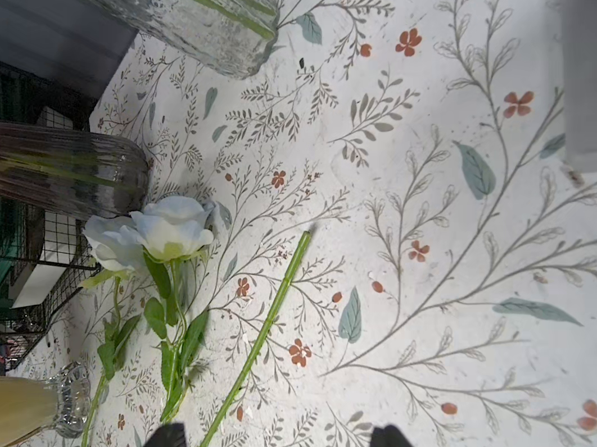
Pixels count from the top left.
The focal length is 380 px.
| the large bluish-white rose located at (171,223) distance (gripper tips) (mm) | 253 |
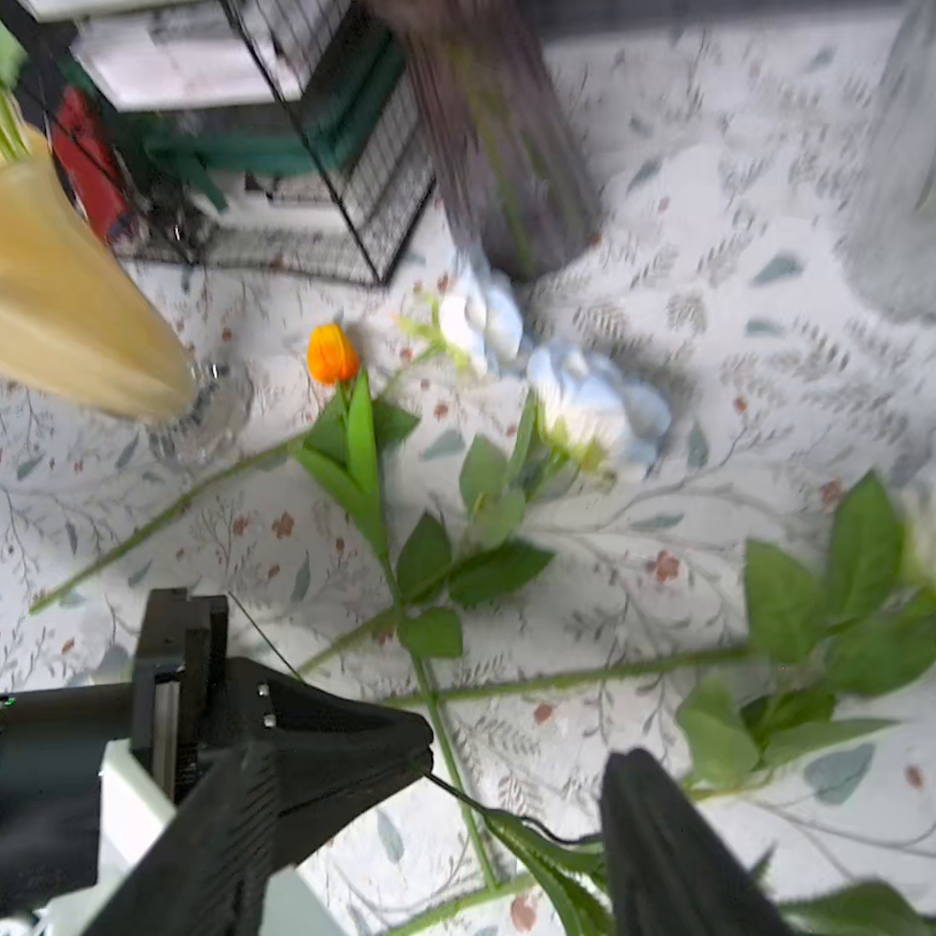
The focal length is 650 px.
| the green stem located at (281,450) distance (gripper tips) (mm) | 390 |
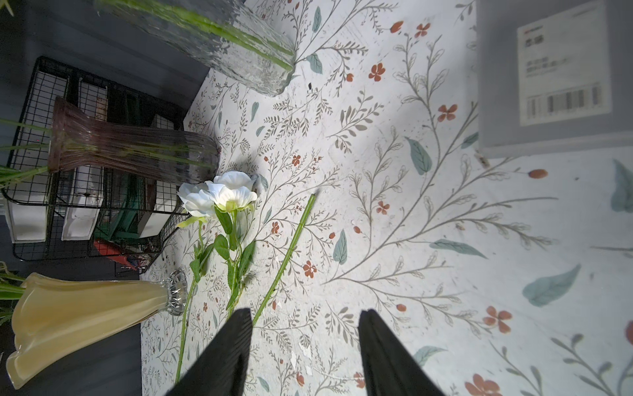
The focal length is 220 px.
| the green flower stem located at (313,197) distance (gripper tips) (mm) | 162 |
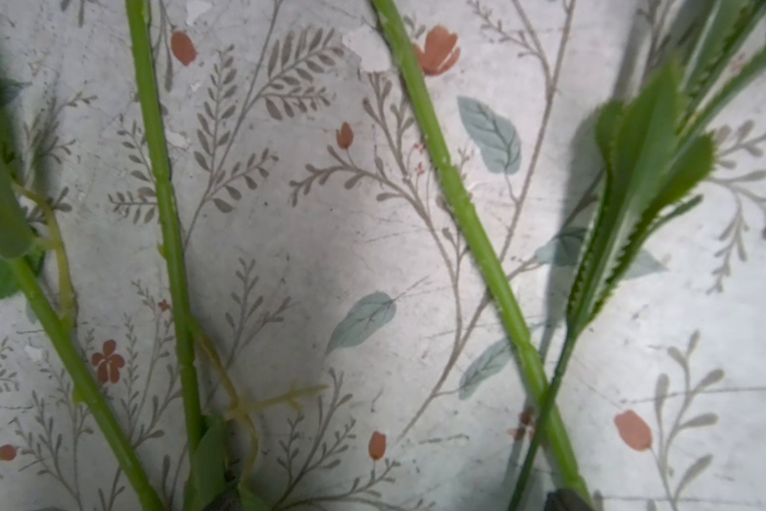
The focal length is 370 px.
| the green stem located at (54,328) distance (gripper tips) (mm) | 124 |
